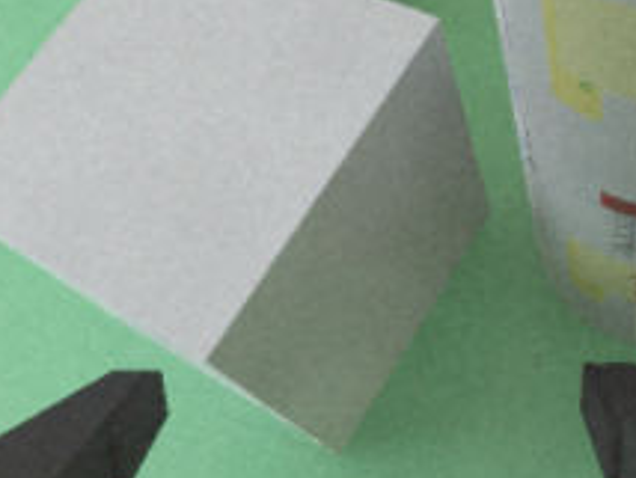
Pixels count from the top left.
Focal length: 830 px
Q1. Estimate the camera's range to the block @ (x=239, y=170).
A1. 124 mm

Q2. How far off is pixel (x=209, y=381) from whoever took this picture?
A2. 180 mm

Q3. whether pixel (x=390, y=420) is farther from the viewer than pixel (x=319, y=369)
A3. yes

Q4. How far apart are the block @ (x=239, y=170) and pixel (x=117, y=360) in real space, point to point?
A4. 82 mm

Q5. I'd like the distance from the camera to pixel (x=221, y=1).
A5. 141 mm

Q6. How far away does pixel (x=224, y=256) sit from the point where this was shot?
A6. 118 mm

